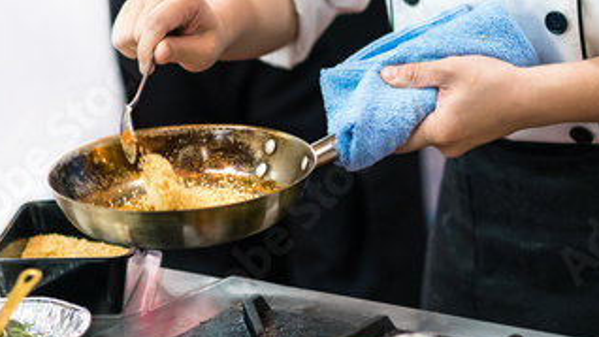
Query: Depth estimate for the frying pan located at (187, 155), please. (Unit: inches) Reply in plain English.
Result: In camera coordinates, the frying pan located at (187, 155) has a depth of 55.1 inches.
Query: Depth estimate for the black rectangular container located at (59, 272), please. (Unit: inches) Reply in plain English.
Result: In camera coordinates, the black rectangular container located at (59, 272) has a depth of 54.8 inches.
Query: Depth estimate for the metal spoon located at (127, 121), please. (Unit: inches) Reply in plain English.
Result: In camera coordinates, the metal spoon located at (127, 121) has a depth of 53.8 inches.
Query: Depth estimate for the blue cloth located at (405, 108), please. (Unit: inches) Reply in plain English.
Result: In camera coordinates, the blue cloth located at (405, 108) has a depth of 54.1 inches.
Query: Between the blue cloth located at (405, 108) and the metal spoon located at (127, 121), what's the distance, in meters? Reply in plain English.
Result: The estimated distance from the metal spoon located at (127, 121) to the blue cloth located at (405, 108) is 0.244 meters.
